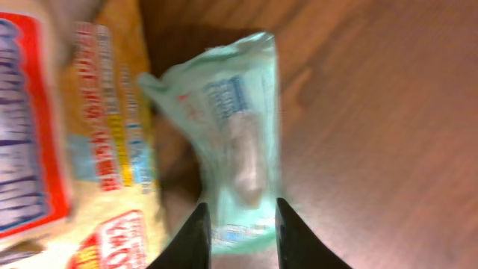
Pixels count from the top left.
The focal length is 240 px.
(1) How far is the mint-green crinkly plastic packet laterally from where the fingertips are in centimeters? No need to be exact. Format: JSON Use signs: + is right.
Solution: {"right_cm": -1}
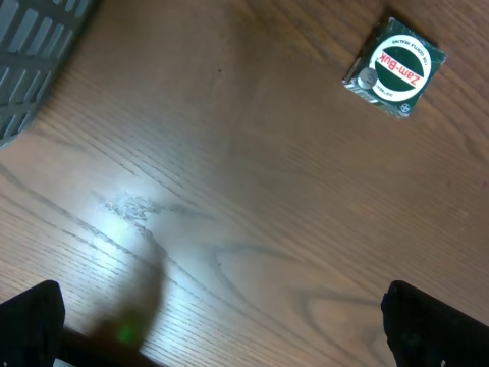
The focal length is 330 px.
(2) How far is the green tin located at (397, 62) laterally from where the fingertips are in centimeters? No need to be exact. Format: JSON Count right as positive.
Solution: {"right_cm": 15}
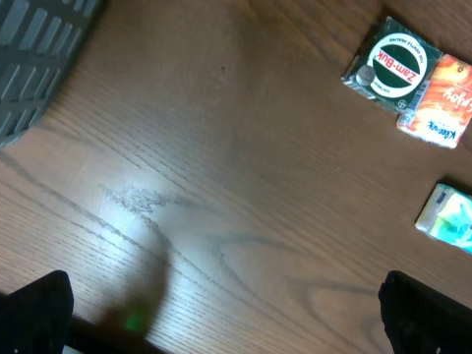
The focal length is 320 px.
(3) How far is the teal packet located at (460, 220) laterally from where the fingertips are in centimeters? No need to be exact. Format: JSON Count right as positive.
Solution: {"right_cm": 24}
